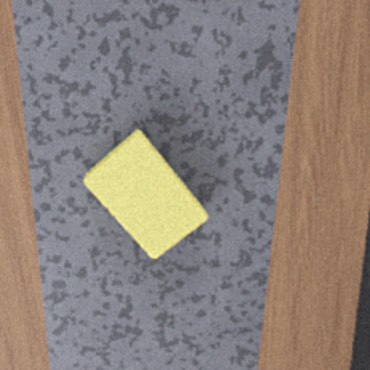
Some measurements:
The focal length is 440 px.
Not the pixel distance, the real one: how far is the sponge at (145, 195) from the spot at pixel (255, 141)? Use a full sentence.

From the sponge at (145, 195) to the spot at pixel (255, 141) it is 10.7 centimeters.

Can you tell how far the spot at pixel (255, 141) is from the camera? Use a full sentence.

The spot at pixel (255, 141) appears at a camera distance of 40.1 centimeters.

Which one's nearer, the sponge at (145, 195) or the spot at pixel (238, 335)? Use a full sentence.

Of the spot at pixel (238, 335) and the sponge at (145, 195), the one nearer the lens is the sponge at (145, 195).

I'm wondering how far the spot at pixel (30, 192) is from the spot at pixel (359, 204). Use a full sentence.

The direct distance between the spot at pixel (359, 204) and the spot at pixel (30, 192) works out to 29.8 centimeters.

